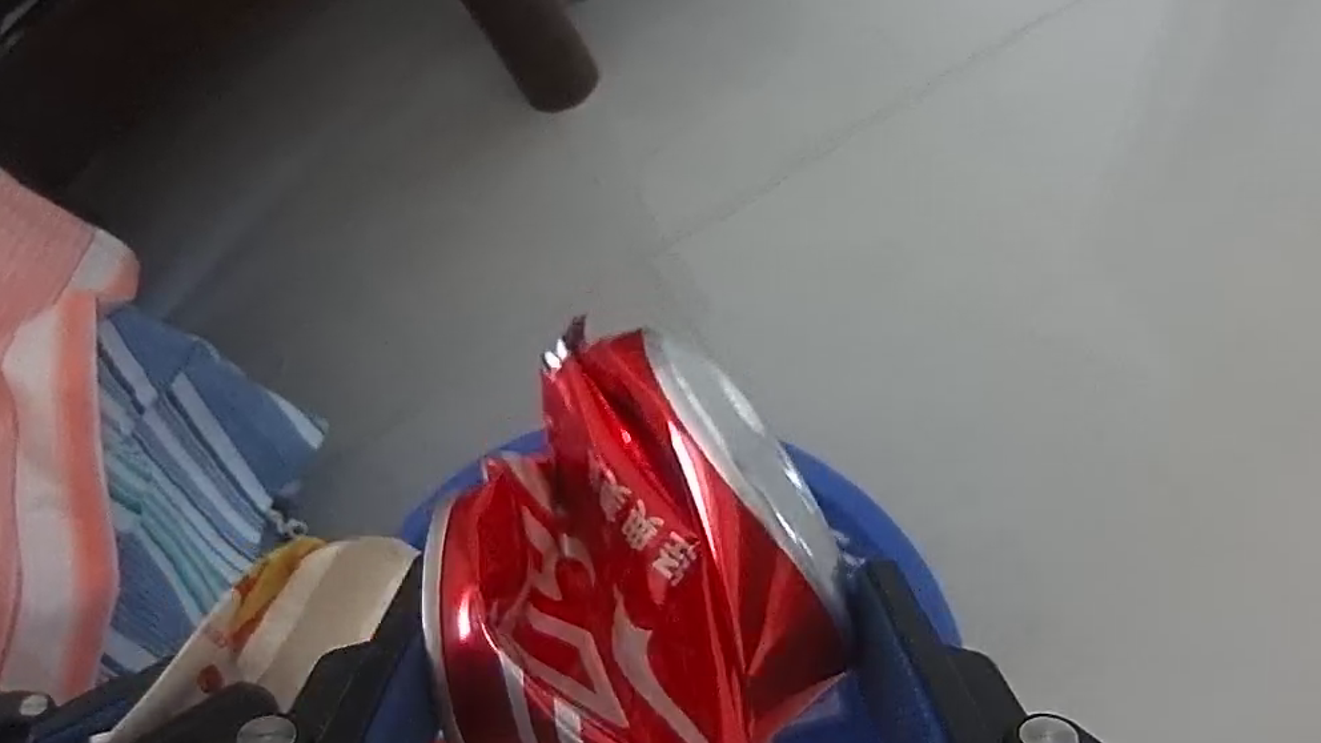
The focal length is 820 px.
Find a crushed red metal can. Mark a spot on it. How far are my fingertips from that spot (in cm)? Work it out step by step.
Where the fingertips would meet: at (655, 591), depth ≈ 12.9 cm
Crushed red metal can: at (631, 598), depth ≈ 10.1 cm
Ahead = object depth - fingertip depth = 10.1 - 12.9 = -2.8 cm
Right of the fingertips ≈ -0.3 cm
Down from the fingertips ≈ -0.7 cm
Distance = √(ahead² + right² + down²) = √((-2.8)² + (-0.3)² + (-0.7)²) = 2.9 cm
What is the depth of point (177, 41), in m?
0.743
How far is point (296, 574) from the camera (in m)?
0.170
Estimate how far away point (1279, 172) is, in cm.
53.0
